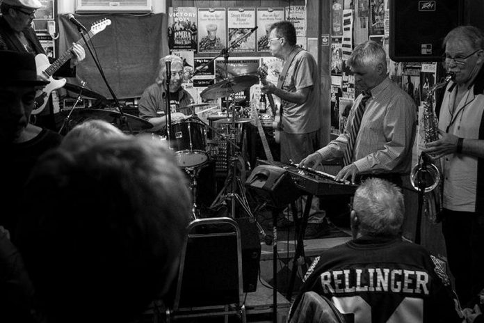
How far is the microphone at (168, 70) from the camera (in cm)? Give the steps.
Edge pixels: (168, 60), (168, 80)
Actual size across the view ~ 16.5 cm
Size in pixels = 80 - 60 = 20 px
Focal length ~ 700 px
Distance = focal length * actual size / size in pixels = 700 * 16.5 / 20 = 577.5 cm
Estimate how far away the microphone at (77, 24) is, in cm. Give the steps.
Edge pixels: (68, 13), (86, 32)
Actual size across the view ~ 18.6 cm
Size in pixels = sqrt((86 - 68)**2 + (32 - 13)**2) = 26 px
Distance = focal length * actual size / size in pixels = 700 * 18.6 / 26 = 500.8 cm
